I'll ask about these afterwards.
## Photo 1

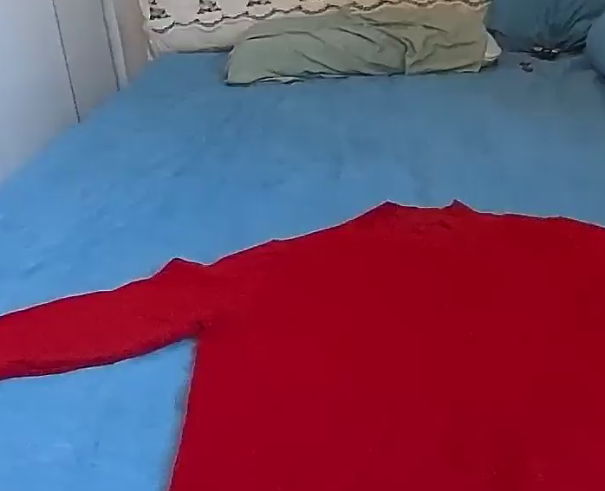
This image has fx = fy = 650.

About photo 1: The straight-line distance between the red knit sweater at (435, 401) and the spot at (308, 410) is 98 mm.
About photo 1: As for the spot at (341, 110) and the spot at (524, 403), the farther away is the spot at (341, 110).
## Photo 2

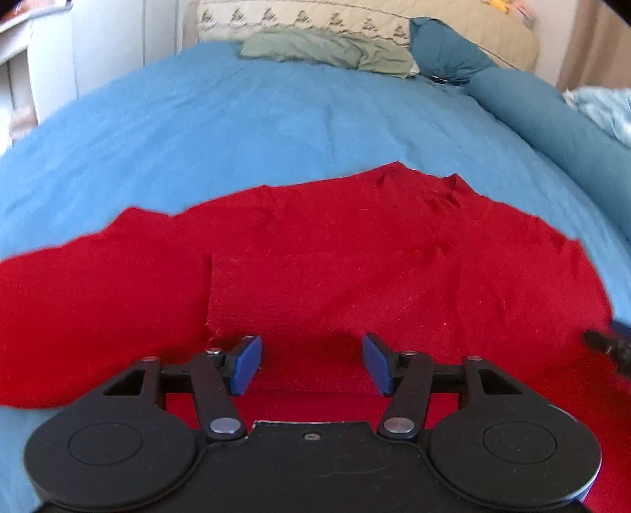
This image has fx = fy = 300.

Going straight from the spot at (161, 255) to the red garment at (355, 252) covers 135 mm.
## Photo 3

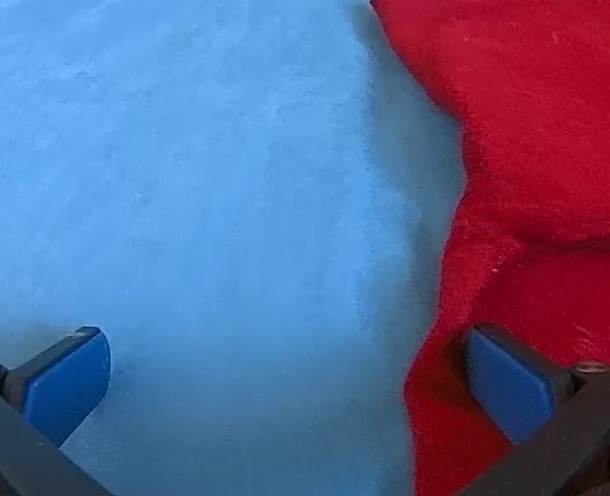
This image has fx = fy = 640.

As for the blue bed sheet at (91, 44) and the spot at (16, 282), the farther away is the blue bed sheet at (91, 44).
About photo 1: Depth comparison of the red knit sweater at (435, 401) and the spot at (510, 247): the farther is the spot at (510, 247).
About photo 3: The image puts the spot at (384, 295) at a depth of 161 mm.
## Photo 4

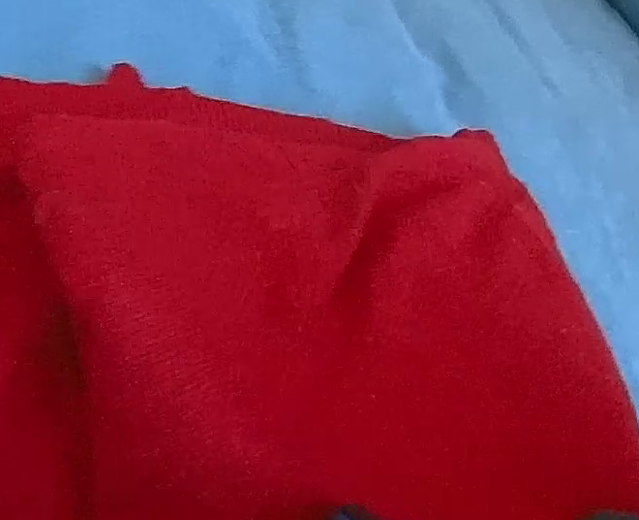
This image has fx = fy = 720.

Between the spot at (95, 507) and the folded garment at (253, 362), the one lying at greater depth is the folded garment at (253, 362).
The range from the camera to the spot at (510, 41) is 550 mm.
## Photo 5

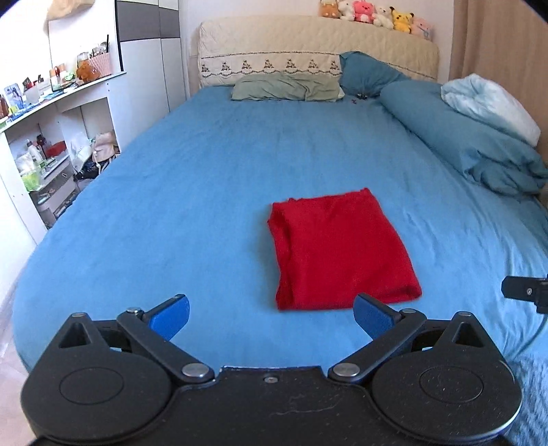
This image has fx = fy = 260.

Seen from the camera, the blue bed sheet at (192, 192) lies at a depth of 598 mm.
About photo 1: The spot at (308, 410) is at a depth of 478 mm.
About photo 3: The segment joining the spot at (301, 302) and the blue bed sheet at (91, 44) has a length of 163 mm.
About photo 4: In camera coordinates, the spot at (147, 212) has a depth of 177 mm.
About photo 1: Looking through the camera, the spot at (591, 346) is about 516 mm away.
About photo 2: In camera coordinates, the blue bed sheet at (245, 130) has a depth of 344 mm.
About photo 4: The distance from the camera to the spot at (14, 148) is 177 mm.
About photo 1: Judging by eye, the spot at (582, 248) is 678 mm from the camera.
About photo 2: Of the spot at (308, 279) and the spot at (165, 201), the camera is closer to the spot at (308, 279).
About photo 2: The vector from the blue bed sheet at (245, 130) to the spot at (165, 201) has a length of 174 mm.
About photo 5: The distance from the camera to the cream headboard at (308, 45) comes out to 1434 mm.
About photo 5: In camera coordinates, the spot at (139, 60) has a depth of 1022 mm.
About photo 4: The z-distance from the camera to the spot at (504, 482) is 186 mm.
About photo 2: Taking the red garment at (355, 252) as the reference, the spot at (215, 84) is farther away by 301 mm.
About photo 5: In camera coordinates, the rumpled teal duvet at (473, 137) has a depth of 608 mm.
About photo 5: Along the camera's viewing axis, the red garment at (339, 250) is 406 mm out.
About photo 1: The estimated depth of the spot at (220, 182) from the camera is 959 mm.
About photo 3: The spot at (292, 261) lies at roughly 169 mm from the camera.
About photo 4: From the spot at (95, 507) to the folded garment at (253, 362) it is 51 mm.
